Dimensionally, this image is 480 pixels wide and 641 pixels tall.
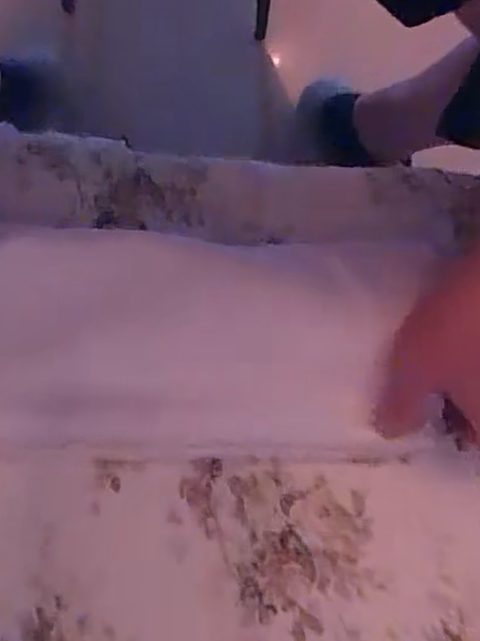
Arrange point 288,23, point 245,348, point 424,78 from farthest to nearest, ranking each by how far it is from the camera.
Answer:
1. point 288,23
2. point 424,78
3. point 245,348

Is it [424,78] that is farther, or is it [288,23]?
[288,23]

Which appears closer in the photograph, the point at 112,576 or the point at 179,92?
the point at 112,576

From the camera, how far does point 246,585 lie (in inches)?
20.16

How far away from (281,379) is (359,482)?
99mm

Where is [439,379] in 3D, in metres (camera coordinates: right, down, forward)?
(0.128, 0.036, 0.458)

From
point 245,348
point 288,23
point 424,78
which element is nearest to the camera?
point 245,348

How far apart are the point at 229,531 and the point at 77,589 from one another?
0.114 metres

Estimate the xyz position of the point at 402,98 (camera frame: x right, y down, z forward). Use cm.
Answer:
(16.8, -23.1, 68.8)

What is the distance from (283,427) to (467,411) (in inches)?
4.78

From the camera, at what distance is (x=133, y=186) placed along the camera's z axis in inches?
20.49

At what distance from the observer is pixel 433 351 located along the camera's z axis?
454mm

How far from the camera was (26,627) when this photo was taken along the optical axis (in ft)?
1.640

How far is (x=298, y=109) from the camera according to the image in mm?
848

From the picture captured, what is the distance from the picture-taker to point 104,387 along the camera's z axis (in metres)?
0.483

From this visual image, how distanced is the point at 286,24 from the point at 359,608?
26.04 inches

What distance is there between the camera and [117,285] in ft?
1.626

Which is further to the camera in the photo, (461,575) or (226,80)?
(226,80)

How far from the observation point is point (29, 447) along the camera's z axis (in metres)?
0.494

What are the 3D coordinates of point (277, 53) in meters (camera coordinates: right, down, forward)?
(0.049, -0.346, 0.845)

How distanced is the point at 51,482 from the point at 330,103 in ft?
1.881

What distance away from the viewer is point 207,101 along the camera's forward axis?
2.817ft

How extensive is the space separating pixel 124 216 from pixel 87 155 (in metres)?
0.063
